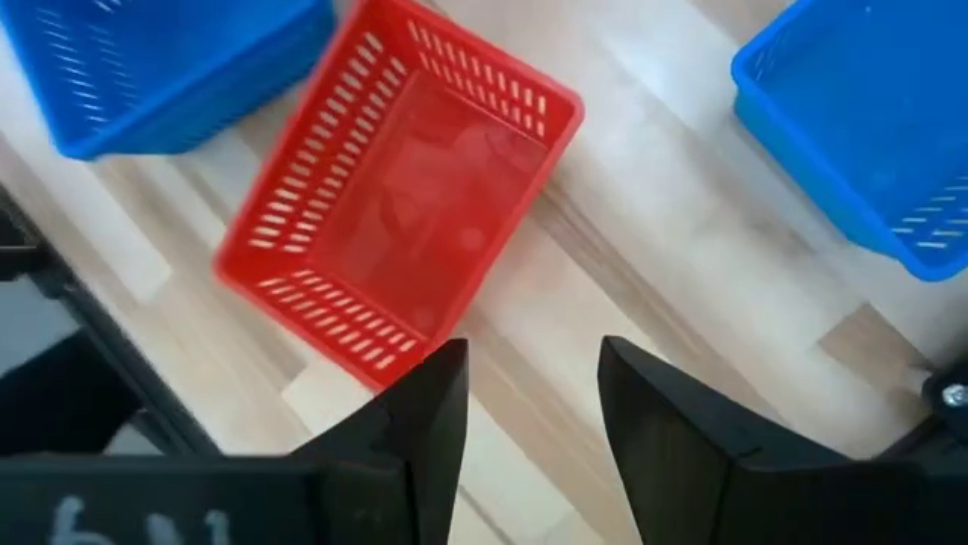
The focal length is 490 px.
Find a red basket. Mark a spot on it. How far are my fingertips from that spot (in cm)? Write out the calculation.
Where the fingertips would meet: at (539, 358), depth ~ 10.9 cm
Red basket: at (431, 129), depth ~ 26.9 cm
Forward = object depth - fingertip depth = 26.9 - 10.9 = 16.0 cm
Right of the fingertips ~ -4.3 cm
Down from the fingertips ~ -9.8 cm
Distance = sqrt(forward**2 + right**2 + down**2) = sqrt(16.0**2 + (-4.3)**2 + (-9.8)**2) = 19.2 cm
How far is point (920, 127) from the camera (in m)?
0.230
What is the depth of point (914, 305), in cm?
23.5
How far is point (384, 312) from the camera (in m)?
0.278
